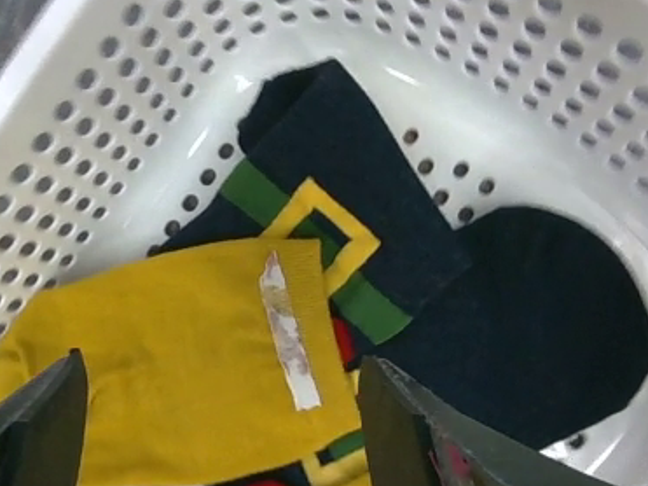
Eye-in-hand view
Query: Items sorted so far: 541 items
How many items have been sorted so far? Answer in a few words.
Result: 541 items
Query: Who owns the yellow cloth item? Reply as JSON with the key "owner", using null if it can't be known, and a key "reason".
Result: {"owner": null, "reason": "The photo does not show who owns it."}
Query: What's the distance from my viewpoint to the point seen at 184,357? Report lengths in mm. Answer in a sentence.
Result: Looking through the camera, the point seen at 184,357 is about 236 millimeters away.
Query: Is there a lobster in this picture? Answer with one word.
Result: No
Query: Who is nearer to the camera, the point at 42,401 or the point at 531,264? Answer in a sentence.
Result: Out of the point at 42,401 and the point at 531,264, closest to the camera is the point at 42,401.
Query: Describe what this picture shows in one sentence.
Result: Yellow and dark navy cloth items, one with a green stripe and a yellow outlined shape, lie in a white plastic basket with round holes, with dark gripper fingers at the bottom edge.
Query: How long would a straight line from the point seen at 184,357 to the basket seen at 27,191 be? Report lengths in mm. Answer in a sentence.
Result: The vector from the point seen at 184,357 to the basket seen at 27,191 has a length of 78 millimeters.
